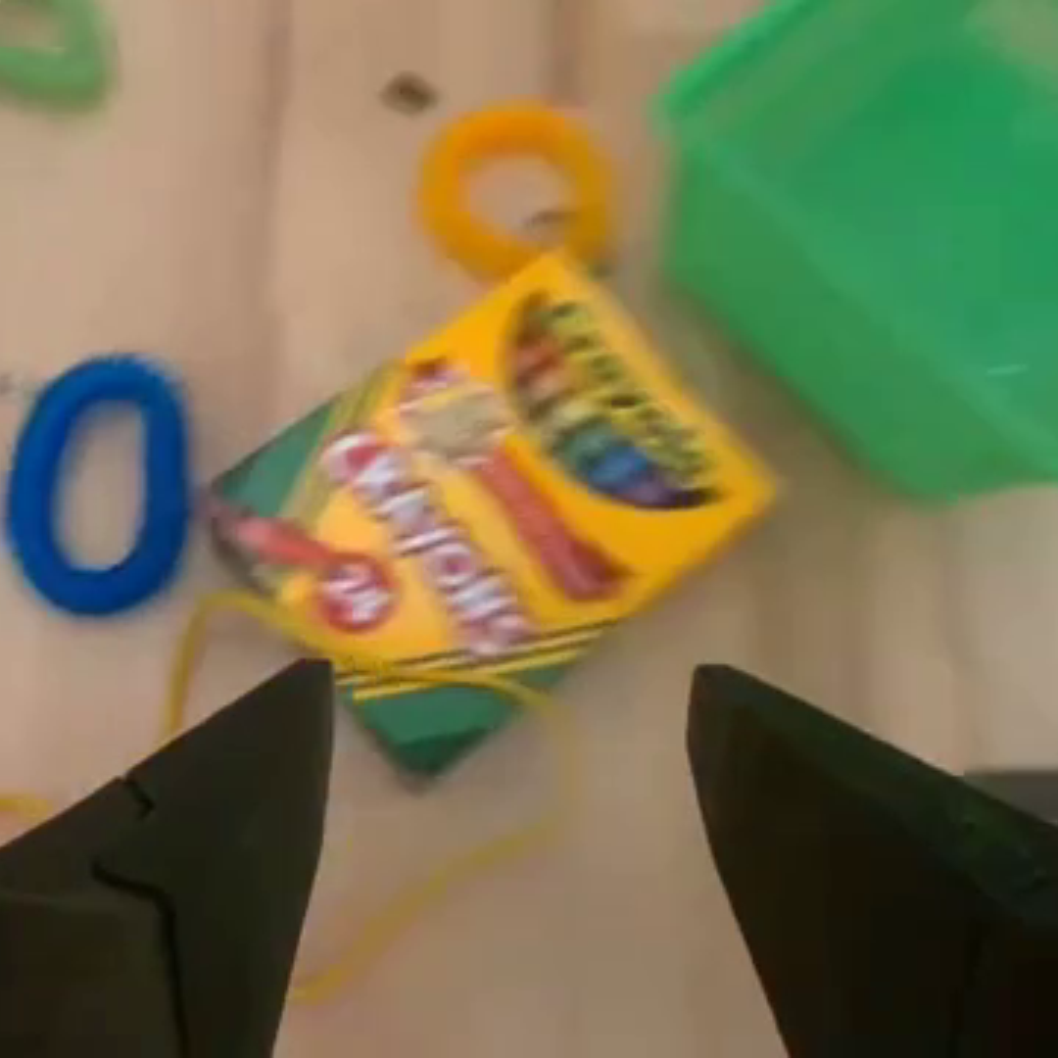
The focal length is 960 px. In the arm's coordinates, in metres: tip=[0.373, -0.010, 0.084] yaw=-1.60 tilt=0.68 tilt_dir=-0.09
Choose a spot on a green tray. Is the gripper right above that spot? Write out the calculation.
Green tray: pixel (1012, 192)
Going straight down, the gripper lands at: (478, 756)
Gap right in the picture ~ 0.149 m
Gap up in the picture ~ 0.153 m
Picture right, in the arm's axes = (cos(yaw), sin(yaw)) = (cos(-1.60), sin(-1.60)) = (-0.029, -1.000)
Picture up, in the arm's axes = (-sin(yaw), cos(yaw)) = (1.000, -0.029)
Move = gap right * picture right + gap up * picture up = 0.149 * (-0.029, -1.000) + 0.153 * (1.000, -0.029) = (0.149, -0.153) m
New position = tip + move = (0.373, -0.010) + (0.149, -0.153) = (0.522, -0.163) m
Length of the move = sqrt(0.149**2 + (-0.153)**2) = 0.214 m
Lined up (within 0.02 m)? 0.214 >= 0.02, so no
